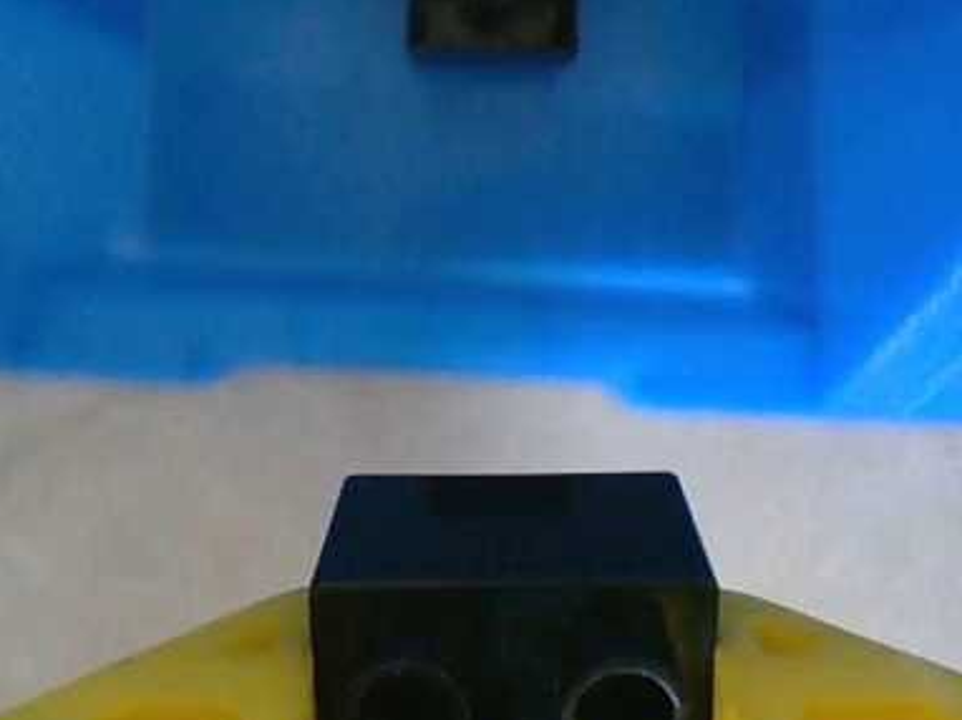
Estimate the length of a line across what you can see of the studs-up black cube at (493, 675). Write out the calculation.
Real size: about 3.0 cm
Endpoints: (316, 675), (711, 675)
Size in pixels = 711 - 316 = 395 px
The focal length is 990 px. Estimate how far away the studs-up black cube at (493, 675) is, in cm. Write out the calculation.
Distance = focal length * real size / size in pixels = 990 * 3.0 / 395 = 7.5 cm
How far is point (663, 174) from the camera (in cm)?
21.0
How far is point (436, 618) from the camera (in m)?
0.077
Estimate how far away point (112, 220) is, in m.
0.193
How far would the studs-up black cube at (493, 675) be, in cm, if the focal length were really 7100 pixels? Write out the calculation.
Distance = focal length * real size / size in pixels = 7100 * 3.0 / 395 = 53.9 cm
